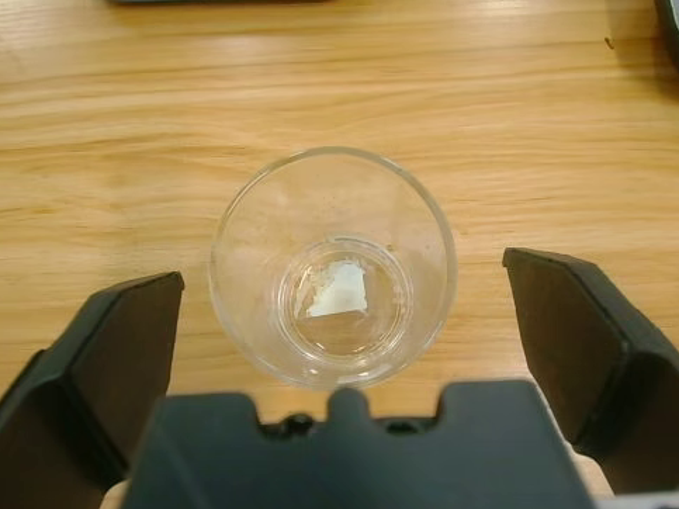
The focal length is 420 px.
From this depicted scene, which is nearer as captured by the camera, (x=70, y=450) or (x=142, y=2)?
(x=70, y=450)

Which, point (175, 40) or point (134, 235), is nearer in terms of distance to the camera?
point (134, 235)

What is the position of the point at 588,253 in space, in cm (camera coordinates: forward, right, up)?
(20.0, 11.9, 0.0)

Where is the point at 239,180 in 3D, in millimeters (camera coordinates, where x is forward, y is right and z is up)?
(220, -51, 37)

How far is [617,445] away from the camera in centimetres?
7.7

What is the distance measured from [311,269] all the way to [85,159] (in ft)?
0.445

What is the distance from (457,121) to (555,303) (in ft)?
0.490

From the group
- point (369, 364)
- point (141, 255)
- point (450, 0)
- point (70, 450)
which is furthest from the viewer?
point (450, 0)

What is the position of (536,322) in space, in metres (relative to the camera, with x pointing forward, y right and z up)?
(0.102, 0.049, -0.017)

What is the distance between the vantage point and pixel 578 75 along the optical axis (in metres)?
0.223

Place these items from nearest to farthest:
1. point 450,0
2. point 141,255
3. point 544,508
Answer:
point 544,508 < point 141,255 < point 450,0

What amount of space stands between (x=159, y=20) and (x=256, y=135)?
3.51 inches

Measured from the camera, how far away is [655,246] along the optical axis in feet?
0.652

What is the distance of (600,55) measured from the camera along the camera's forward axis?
0.225 m

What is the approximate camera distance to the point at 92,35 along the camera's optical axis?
24.6 cm

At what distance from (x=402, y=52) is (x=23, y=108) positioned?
0.682 feet

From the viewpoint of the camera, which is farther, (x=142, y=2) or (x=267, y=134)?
(x=142, y=2)

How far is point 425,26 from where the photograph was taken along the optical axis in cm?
23.5

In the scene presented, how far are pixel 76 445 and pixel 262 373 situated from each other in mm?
123

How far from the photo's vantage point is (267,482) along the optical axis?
1.75 inches

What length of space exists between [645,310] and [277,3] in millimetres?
245

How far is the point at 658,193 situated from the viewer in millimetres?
205

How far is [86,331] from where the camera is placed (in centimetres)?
8.0
